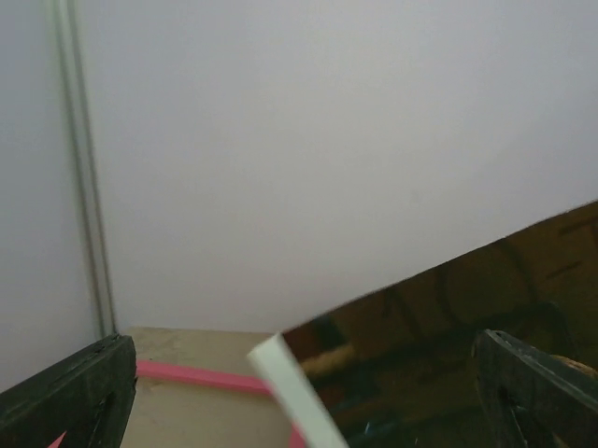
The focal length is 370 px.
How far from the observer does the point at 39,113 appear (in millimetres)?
494

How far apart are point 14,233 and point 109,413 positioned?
19.55 inches

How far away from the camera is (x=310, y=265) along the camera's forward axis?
67.3 cm

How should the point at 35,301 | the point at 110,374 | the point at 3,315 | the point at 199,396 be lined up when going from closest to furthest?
1. the point at 110,374
2. the point at 3,315
3. the point at 35,301
4. the point at 199,396

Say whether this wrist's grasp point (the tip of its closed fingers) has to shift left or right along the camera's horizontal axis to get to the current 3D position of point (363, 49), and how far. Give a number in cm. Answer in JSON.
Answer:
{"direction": "right", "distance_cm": 9.1}

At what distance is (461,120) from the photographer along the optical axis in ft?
1.903

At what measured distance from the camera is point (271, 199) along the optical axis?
2.040 ft

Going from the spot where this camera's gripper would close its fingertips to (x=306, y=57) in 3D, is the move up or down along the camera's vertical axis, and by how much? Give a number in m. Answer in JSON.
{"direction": "up", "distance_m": 0.283}

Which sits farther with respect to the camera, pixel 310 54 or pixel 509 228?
pixel 509 228

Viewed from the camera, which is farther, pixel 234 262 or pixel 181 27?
pixel 234 262

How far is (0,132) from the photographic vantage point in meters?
0.430

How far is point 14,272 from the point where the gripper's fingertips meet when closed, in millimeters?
522

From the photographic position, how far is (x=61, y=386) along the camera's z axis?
0.067m

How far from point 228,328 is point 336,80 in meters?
0.497

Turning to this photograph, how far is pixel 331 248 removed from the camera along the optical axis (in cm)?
66.0

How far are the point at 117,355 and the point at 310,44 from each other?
540mm

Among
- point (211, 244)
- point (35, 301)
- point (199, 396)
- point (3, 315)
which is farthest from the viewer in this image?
point (211, 244)

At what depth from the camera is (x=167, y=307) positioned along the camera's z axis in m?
0.701

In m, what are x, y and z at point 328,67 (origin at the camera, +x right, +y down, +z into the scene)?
(0.042, -0.237, 0.546)

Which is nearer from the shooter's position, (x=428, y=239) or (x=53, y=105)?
(x=53, y=105)

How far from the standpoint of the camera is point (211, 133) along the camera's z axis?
0.578m

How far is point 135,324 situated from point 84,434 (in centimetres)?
70.9

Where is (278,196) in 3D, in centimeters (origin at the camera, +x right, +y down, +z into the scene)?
(-3.6, -4.9, 62.0)

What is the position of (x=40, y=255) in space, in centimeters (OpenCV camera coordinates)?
(-36.8, 4.3, 51.2)

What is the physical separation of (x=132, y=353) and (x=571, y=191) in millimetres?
752

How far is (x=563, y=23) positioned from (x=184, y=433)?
808 millimetres

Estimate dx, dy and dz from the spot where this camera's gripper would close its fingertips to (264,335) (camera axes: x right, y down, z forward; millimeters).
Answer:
(-71, 184, 625)
